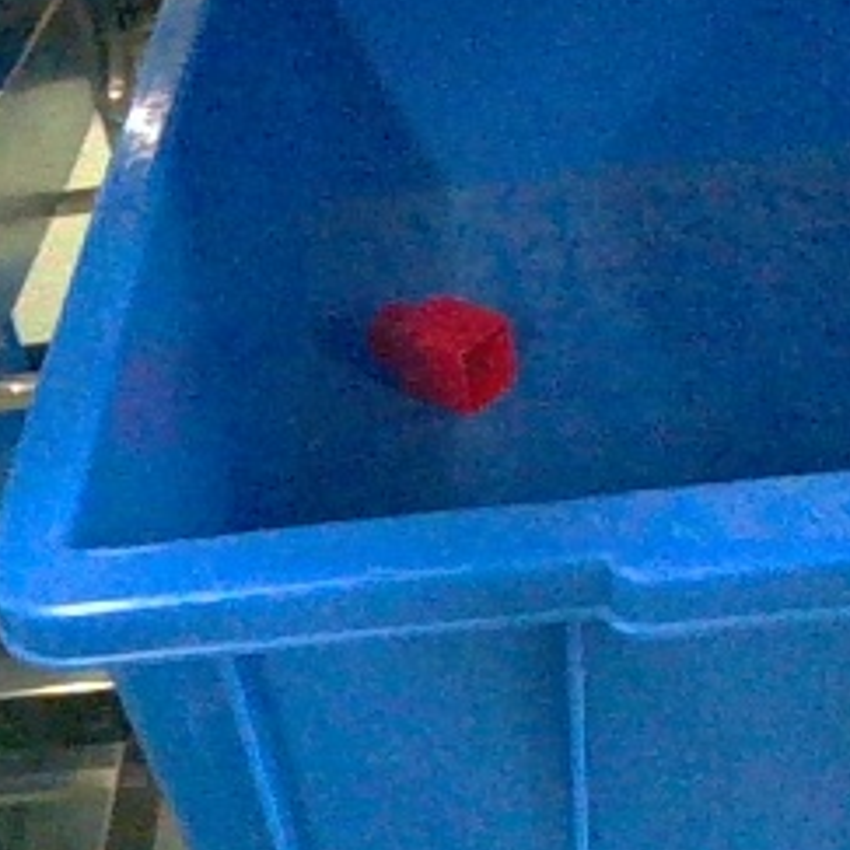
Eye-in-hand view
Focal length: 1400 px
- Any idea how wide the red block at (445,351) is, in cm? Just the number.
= 6.3
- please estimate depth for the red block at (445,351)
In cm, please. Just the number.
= 55.3
